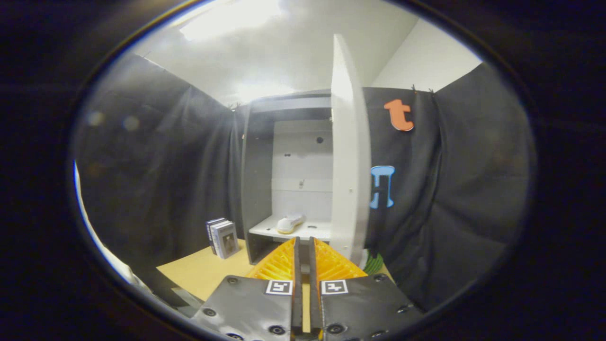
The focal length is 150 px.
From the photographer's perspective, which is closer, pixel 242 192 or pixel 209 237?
pixel 242 192

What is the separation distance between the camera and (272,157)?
0.80 meters

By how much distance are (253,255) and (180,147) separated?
82.8 cm

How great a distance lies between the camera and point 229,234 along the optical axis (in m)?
0.77

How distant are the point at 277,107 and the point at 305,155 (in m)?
0.32

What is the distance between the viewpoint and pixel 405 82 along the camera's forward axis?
103.3 centimetres

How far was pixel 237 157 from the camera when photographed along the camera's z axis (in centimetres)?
114.5

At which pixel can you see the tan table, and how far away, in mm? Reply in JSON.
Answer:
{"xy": [203, 272], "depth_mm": 519}

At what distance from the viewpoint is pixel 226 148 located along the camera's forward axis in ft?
3.75

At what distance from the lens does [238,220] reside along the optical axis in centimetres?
109.5

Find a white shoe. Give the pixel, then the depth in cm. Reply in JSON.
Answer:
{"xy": [289, 223], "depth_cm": 53.4}

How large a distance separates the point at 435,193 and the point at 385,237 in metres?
0.48

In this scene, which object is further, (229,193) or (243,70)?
(243,70)

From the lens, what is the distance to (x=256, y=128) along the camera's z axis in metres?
0.60

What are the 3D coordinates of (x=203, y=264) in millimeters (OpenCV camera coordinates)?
(-595, 576, 599)

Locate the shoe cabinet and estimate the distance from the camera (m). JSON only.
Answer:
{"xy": [258, 180], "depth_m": 0.647}

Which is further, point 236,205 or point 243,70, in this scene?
point 243,70

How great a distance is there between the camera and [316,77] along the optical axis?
192.3 cm

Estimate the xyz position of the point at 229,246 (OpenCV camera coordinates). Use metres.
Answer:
(-0.468, 0.487, 0.763)

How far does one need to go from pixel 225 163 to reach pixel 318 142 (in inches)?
31.96
